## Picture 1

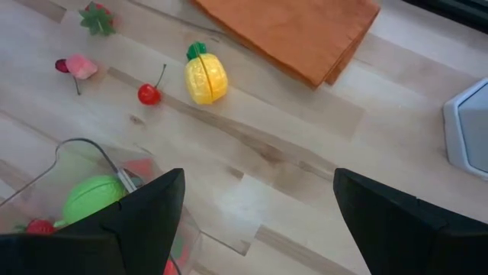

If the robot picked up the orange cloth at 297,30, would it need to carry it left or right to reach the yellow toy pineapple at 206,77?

left

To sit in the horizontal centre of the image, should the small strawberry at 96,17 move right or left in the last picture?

right

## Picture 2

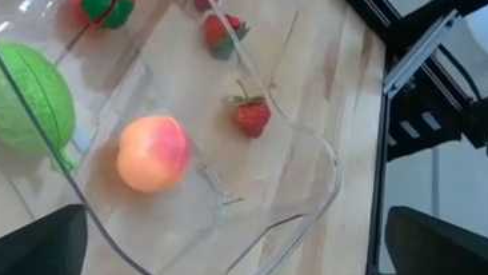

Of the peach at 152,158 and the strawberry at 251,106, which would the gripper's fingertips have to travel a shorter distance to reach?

peach

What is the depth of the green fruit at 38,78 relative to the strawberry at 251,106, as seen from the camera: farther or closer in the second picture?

closer

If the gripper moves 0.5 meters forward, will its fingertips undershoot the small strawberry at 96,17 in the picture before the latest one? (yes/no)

no

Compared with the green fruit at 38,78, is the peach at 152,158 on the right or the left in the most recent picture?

right

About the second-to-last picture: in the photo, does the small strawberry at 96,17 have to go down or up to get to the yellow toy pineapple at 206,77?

down

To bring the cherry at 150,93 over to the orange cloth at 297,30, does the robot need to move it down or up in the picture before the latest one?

up

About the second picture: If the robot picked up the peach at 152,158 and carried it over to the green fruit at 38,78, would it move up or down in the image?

up

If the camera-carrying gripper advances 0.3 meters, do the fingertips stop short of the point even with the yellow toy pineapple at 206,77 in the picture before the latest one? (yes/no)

no

